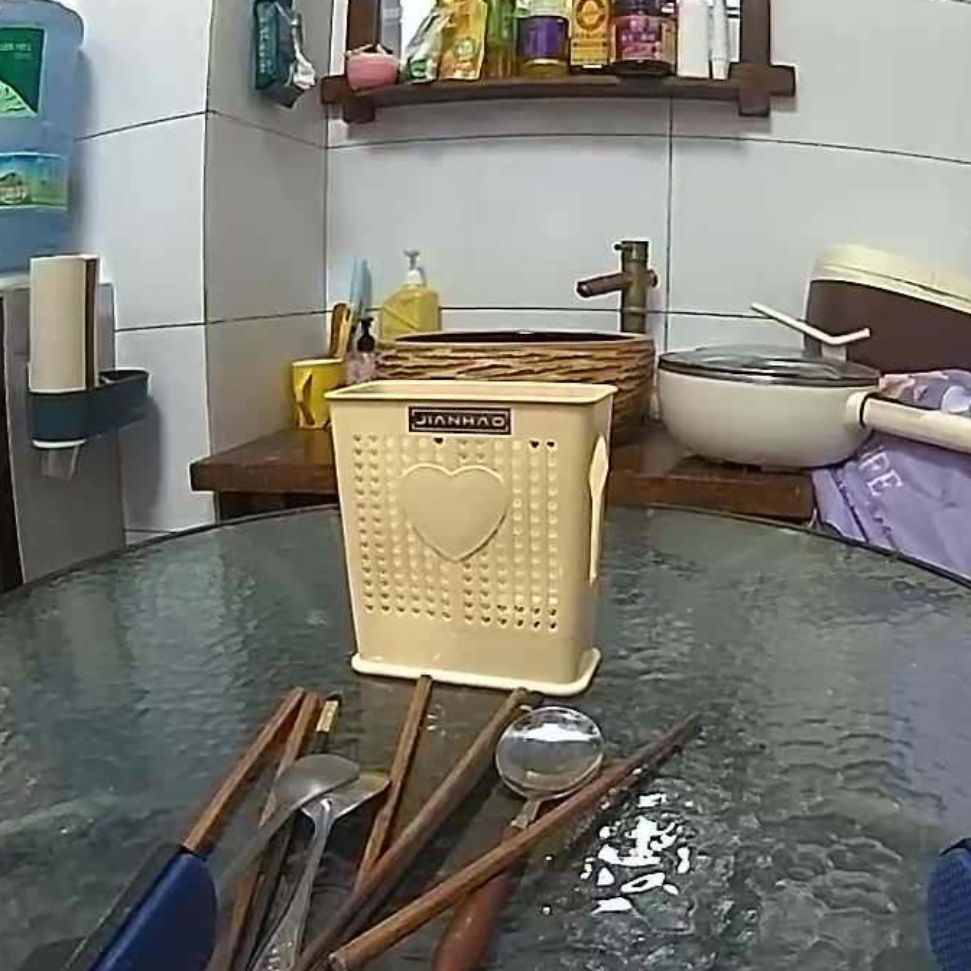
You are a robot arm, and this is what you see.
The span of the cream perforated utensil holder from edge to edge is 0.14 m.
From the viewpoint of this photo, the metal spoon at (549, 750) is 0.38 m away.
